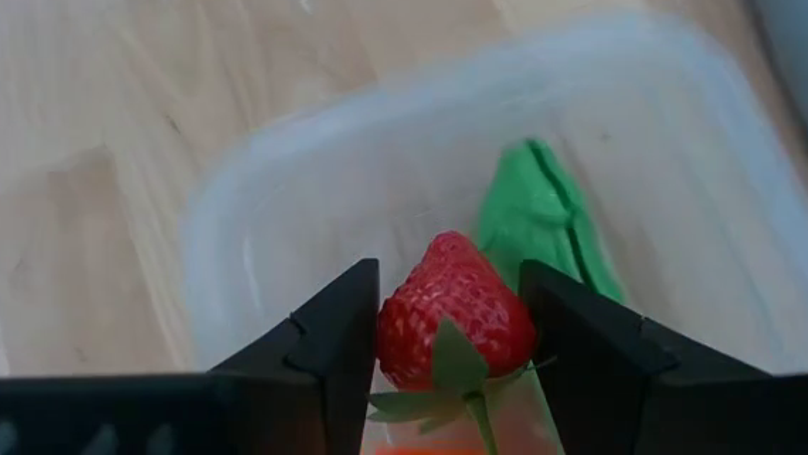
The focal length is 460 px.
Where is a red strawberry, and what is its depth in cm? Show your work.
Location: (455, 289)
Opposite edges: (387, 377), (501, 282)
Span in the image = √((501 − 387)² + (377 − 282)²) = 148 px
Actual span ≈ 3.0 cm
Depth = focal length × actual span / span in the image = 460 × 3.0 / 148 = 9.3 cm
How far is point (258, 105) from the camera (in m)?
0.159
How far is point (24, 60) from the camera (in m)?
0.166
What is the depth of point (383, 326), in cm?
9.2
